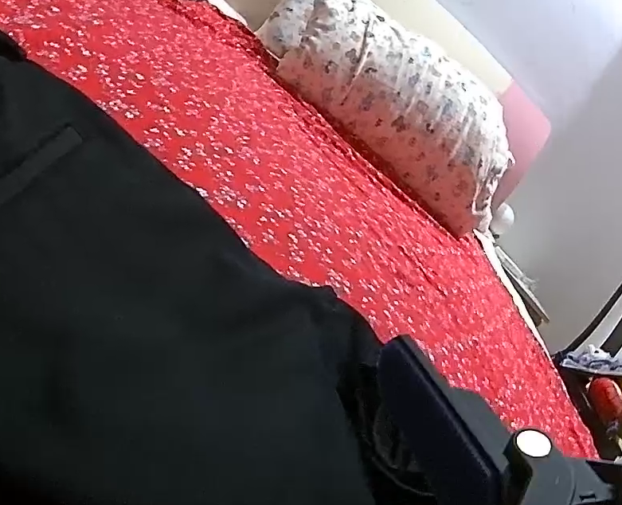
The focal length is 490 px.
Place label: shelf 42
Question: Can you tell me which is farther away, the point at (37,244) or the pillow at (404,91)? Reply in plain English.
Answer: The pillow is the more distant one.

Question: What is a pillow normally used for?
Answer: Resting the head on

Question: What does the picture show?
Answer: A tilted view of a bed with a patterned cover, a pillow at its head and a dark garment in the foreground.

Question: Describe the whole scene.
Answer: A bed with a red, white-patterned cover fills much of the tilted view, with a pale floral pillow against the headboard. Black fabric covers the lower left, and a dark gripper part reaches in at the bottom right. A plain pale wall is behind, with some items stacked at the right edge.

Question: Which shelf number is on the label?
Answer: Shelf 42

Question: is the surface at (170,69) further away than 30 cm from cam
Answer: yep

